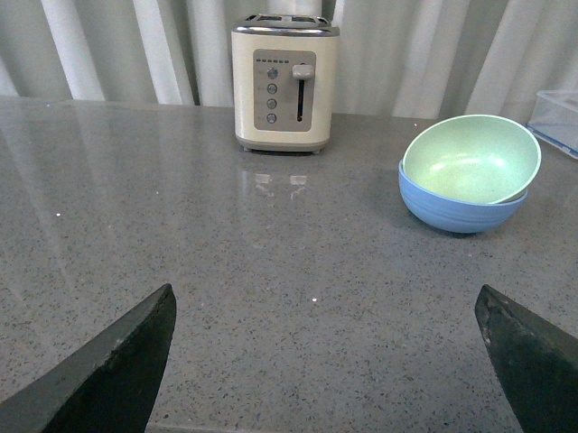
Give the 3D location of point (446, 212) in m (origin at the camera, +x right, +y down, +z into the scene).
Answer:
(0.167, -0.010, 0.379)

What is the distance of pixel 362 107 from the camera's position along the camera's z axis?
2.568 feet

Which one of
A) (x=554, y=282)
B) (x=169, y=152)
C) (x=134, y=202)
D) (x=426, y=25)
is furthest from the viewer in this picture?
(x=426, y=25)

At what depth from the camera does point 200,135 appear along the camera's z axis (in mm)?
650

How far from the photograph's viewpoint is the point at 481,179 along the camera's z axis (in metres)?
0.433

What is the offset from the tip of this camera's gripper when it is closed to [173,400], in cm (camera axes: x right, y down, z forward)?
(-8.5, 9.7, 13.5)

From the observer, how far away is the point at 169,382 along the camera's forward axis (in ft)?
0.812

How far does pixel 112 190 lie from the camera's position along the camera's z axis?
0.469m

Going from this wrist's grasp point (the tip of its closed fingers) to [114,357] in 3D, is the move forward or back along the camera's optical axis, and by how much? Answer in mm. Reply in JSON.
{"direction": "back", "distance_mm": 31}

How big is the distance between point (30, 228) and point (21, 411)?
413 millimetres

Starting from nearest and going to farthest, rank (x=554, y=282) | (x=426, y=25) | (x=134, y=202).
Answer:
(x=554, y=282) < (x=134, y=202) < (x=426, y=25)

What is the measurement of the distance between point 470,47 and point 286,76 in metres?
0.452

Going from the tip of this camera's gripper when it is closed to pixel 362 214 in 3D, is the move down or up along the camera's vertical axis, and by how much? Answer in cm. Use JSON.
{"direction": "up", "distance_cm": 3.1}

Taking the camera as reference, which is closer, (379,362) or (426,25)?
(379,362)

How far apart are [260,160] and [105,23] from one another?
0.485 meters

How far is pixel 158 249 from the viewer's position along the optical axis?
0.371 metres

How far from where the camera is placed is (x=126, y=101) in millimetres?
821

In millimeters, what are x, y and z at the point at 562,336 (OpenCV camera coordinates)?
(60, 25, 78)

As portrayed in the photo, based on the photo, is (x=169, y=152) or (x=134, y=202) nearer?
(x=134, y=202)

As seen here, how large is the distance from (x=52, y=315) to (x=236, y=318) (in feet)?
0.493

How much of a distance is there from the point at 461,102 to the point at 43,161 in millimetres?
801

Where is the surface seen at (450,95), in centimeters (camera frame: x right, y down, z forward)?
(35.1, -27.6, 77.8)

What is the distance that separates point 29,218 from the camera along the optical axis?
0.410 meters

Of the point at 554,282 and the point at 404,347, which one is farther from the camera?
the point at 554,282

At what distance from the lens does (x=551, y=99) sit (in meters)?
0.700

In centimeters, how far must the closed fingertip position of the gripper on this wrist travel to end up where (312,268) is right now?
25.6

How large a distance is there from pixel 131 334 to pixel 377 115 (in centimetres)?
79.5
